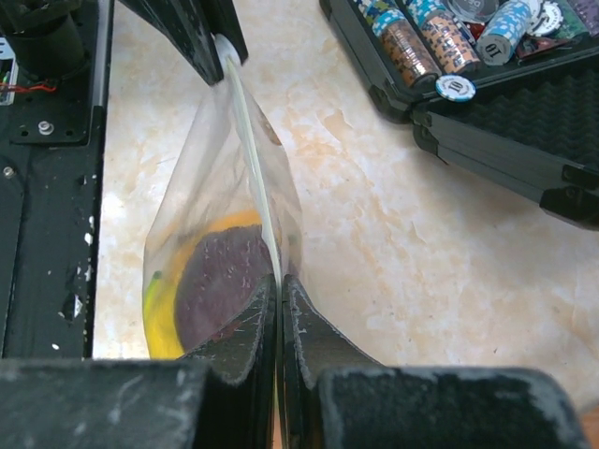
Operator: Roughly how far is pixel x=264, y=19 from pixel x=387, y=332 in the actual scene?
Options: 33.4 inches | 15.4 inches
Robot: 15.4 inches
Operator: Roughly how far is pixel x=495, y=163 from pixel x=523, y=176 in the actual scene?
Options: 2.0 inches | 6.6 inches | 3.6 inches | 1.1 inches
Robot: 1.1 inches
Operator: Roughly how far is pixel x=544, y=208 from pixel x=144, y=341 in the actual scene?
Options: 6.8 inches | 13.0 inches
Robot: 13.0 inches
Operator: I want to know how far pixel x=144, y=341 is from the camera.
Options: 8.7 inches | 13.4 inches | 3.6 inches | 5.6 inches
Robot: 13.4 inches
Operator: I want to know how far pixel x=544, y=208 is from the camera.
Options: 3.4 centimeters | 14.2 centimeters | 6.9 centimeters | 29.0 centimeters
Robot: 29.0 centimeters
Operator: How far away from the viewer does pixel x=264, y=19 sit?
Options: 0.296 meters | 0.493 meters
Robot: 0.493 meters
